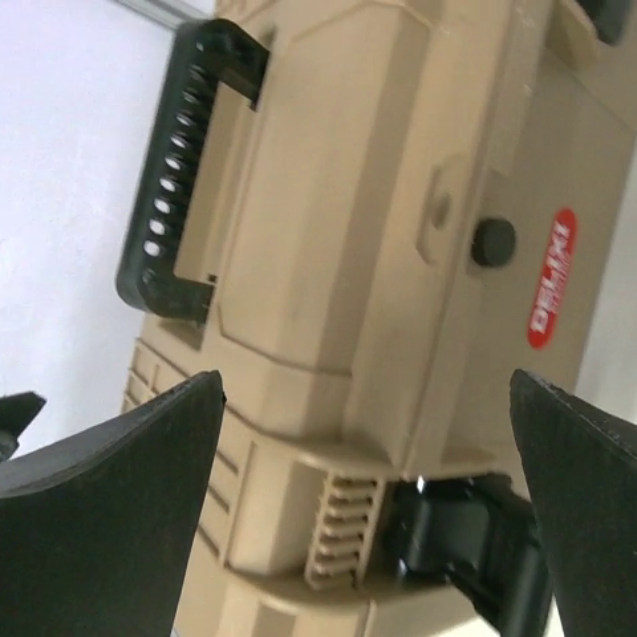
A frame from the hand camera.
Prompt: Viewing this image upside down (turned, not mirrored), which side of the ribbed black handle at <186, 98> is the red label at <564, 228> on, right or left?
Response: left

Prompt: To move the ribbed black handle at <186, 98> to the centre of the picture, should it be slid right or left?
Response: right

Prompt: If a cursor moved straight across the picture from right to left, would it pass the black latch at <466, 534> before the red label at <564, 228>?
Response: no

